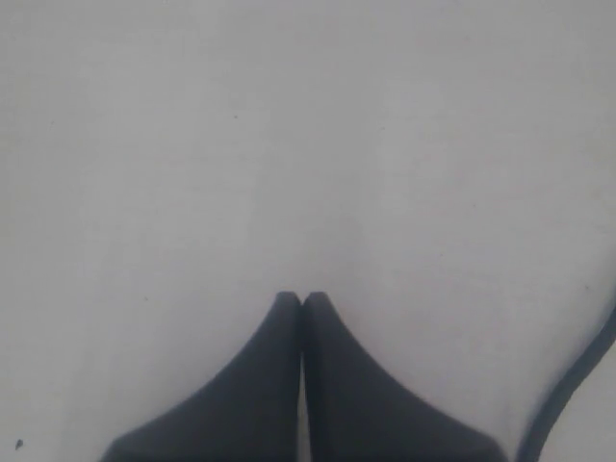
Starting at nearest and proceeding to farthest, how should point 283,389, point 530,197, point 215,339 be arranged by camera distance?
point 283,389 < point 215,339 < point 530,197

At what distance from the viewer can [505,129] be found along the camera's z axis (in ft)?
0.820

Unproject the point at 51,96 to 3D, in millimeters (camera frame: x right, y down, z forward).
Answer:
(-124, -55, 234)

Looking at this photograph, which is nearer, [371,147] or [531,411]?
[531,411]

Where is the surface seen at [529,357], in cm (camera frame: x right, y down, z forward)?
(9.7, 6.4, 20.8)

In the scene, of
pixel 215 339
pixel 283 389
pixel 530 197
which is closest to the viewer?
pixel 283 389

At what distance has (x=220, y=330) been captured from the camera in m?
0.200

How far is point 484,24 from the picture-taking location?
10.89 inches

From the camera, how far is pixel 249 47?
0.832 feet

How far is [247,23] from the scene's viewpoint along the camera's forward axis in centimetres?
26.0

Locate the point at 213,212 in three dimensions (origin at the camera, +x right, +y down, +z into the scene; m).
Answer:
(-0.043, 0.001, 0.218)

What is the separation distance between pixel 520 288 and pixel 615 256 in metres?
0.053

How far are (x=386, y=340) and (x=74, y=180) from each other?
0.157 meters

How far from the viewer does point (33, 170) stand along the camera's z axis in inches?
8.62

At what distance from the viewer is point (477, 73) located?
0.262 metres

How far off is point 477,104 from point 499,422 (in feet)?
0.509

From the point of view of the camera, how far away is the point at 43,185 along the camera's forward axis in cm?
21.7

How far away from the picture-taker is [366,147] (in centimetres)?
23.8

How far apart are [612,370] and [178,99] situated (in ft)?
0.776

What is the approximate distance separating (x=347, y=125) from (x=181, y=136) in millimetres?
83

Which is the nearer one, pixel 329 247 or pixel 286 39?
pixel 329 247

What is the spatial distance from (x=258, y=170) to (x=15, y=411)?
0.454 feet

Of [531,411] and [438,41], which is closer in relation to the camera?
[531,411]
